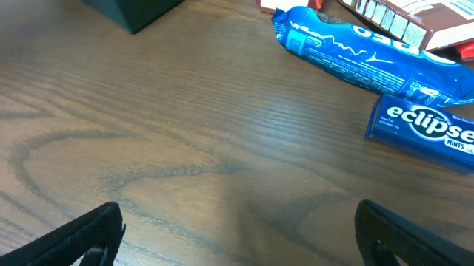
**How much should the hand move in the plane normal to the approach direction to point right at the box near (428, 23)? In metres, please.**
It's 0.161 metres right and 0.071 metres up in the gripper's frame.

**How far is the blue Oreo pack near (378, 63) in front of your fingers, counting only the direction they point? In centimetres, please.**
Around 13.3 centimetres forward.

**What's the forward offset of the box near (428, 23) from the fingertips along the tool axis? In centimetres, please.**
Approximately 14.8 centimetres.

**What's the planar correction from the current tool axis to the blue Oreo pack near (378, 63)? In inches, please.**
Move 4.7 inches right and 1.6 inches up.

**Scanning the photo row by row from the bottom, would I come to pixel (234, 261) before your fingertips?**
Yes.

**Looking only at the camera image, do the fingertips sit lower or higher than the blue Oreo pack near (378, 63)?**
The fingertips are lower in the camera image.

